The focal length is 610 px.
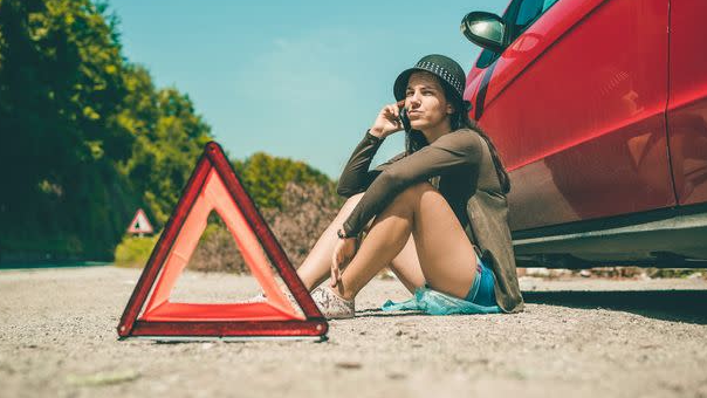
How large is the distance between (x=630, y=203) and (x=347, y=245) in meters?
1.32

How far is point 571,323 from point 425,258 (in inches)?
30.0

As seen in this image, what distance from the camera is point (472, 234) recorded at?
127 inches

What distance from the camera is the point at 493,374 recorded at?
178cm

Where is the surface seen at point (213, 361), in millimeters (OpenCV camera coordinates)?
(-463, 537, 2043)

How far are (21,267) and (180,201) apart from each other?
609 inches

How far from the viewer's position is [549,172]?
3292 mm

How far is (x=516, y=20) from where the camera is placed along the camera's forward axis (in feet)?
13.2

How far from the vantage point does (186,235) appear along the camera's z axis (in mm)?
2416

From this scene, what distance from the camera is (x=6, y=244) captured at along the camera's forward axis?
1938cm

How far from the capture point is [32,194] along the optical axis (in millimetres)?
20940

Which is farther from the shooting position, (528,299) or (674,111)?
(528,299)

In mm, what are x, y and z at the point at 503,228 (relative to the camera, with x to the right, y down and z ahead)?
(770, 153, 3132)

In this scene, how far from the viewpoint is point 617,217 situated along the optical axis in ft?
9.27

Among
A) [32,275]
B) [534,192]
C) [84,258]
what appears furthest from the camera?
[84,258]

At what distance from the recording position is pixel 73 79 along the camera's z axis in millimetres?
20139

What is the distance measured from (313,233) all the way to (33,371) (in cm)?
951

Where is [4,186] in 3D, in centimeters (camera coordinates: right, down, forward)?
(-1117, -39, 1969)

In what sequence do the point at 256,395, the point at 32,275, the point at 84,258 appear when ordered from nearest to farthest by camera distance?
the point at 256,395, the point at 32,275, the point at 84,258

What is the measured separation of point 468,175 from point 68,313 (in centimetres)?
282

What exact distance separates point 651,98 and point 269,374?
186 cm

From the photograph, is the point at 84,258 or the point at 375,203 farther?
the point at 84,258

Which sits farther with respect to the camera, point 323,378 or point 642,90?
point 642,90
